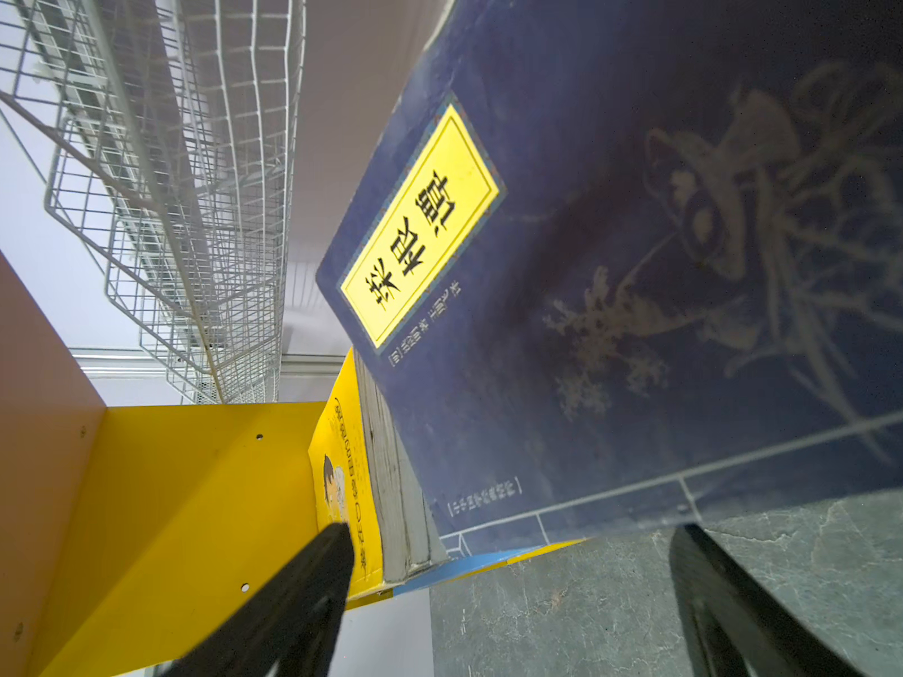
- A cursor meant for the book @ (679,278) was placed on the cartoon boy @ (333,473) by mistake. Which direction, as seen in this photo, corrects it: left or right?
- right
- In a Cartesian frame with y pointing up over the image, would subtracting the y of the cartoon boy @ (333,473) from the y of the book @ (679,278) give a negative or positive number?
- positive
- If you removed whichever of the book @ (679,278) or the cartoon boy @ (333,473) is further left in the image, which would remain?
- the book
